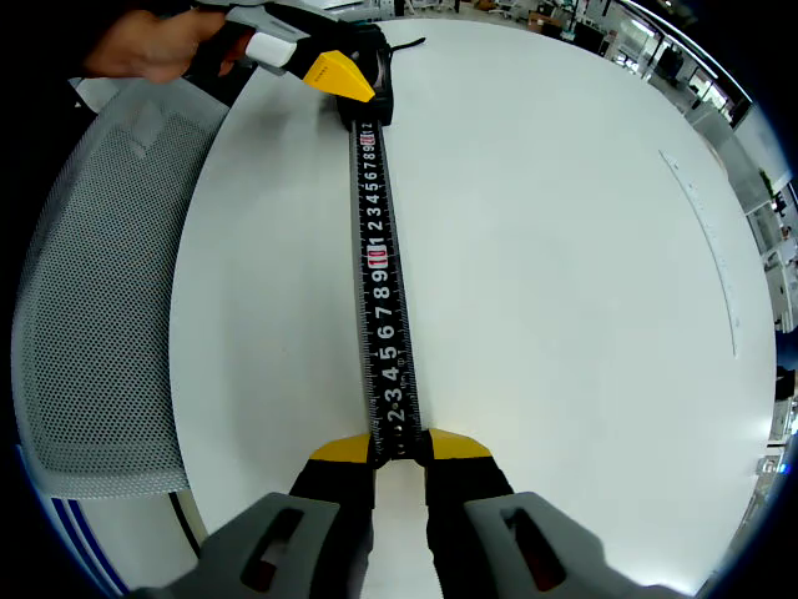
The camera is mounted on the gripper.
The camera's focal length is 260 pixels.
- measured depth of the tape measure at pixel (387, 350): 4.8 inches
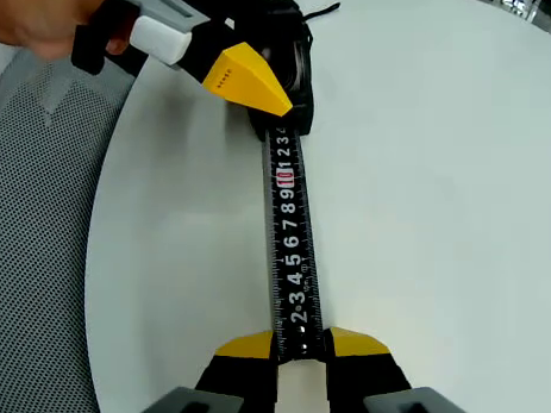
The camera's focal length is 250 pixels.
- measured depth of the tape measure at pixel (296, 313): 4.5 inches
